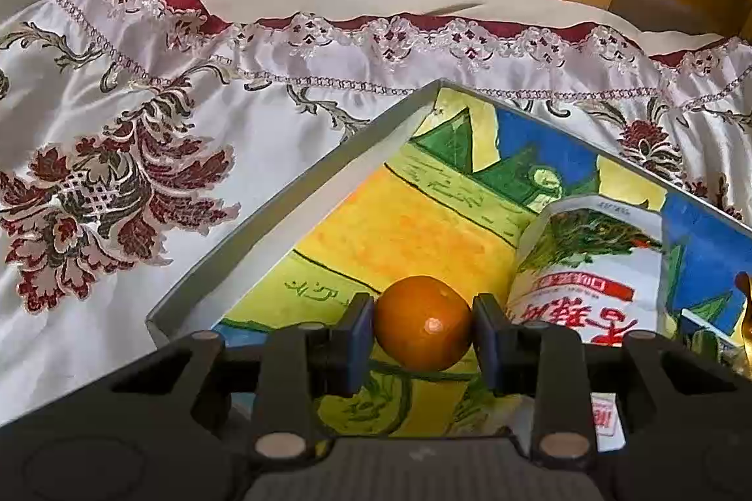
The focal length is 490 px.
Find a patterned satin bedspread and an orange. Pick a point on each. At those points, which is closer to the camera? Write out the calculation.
Patterned satin bedspread: pixel (91, 128), depth ≈ 27.8 cm
Orange: pixel (421, 322), depth ≈ 13.4 cm
Compare the depths: 13.4 < 27.8
Closer: orange
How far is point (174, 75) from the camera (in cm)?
32.9
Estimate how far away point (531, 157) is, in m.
0.320
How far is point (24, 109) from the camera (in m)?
0.237
